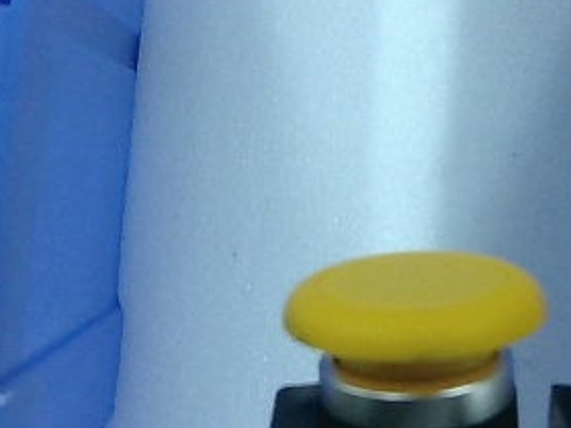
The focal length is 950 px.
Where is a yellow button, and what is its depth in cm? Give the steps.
Position in the image: (436, 312)
Edge pixels: (285, 313), (545, 313)
Span in pixels = 545 - 285 = 260 px
Physical span ≈ 4.1 cm
Distance from the camera = focal length · physical span / span in pixels = 950 · 4.1 / 260 = 15.0 cm
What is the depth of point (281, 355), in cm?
29.3
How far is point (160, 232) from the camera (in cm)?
29.3
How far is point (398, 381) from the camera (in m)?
0.140
